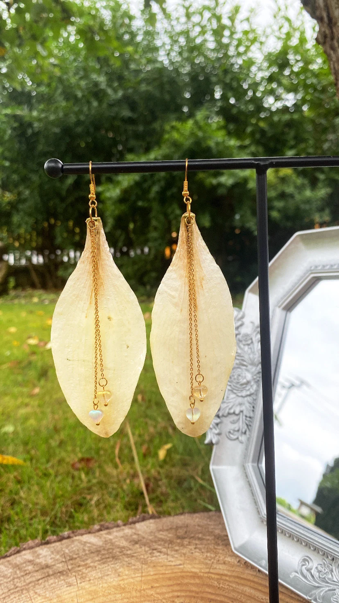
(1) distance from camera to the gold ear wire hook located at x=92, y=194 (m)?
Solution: 0.203
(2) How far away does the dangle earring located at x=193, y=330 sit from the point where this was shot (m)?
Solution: 0.212
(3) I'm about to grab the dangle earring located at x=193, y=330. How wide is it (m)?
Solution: 0.033
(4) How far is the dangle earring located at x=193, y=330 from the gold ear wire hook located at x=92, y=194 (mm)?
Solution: 68
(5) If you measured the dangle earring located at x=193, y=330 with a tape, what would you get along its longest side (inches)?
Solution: 4.4
